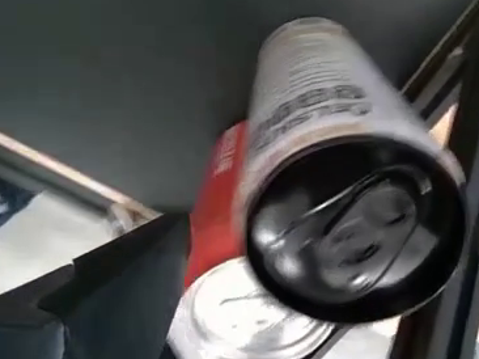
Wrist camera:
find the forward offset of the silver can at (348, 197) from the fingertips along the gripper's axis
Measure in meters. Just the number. 0.005
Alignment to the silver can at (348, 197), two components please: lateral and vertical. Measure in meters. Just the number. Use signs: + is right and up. [+0.003, +0.008]
